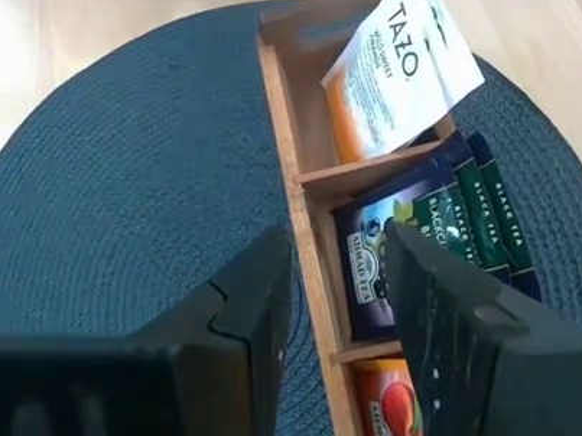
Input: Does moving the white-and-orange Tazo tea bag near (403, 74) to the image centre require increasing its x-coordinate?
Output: no
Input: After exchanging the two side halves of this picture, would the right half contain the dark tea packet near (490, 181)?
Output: no
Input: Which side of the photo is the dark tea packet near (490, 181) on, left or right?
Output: right
